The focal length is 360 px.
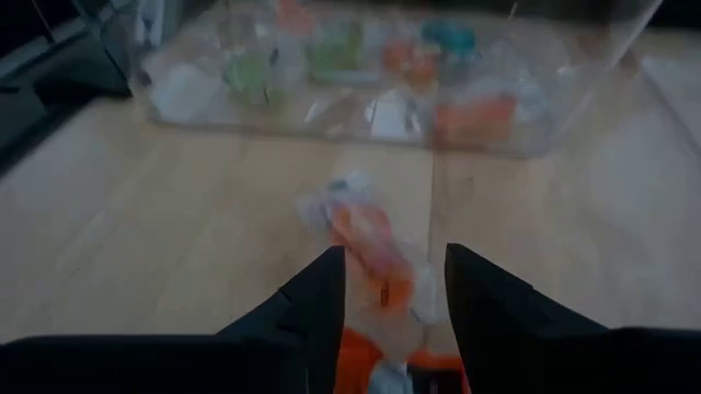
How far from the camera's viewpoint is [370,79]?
21.8cm

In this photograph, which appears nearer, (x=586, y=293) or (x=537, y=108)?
(x=586, y=293)

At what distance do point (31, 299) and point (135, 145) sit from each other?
84 millimetres

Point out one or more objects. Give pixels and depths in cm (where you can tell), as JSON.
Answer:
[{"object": "clear tray", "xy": [439, 99]}, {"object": "orange candy", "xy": [367, 232], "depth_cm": 14.0}]

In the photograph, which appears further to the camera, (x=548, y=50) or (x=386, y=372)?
(x=548, y=50)

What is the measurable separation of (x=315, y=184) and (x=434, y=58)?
12.4 centimetres

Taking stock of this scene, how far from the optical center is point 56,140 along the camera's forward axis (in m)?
0.181

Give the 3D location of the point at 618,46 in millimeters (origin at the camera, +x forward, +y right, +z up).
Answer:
(261, 196, 113)

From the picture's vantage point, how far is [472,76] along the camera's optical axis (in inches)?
8.63

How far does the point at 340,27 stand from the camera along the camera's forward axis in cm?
23.2

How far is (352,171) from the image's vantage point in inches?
6.62

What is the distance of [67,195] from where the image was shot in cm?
15.5

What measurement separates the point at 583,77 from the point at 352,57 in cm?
15.2

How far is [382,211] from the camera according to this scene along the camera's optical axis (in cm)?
15.0

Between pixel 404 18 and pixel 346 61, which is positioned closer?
pixel 346 61

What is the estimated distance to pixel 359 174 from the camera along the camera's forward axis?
0.548 ft

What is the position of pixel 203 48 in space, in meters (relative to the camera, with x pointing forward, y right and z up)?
(0.248, -0.106, 0.105)

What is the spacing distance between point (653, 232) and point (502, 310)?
124 mm
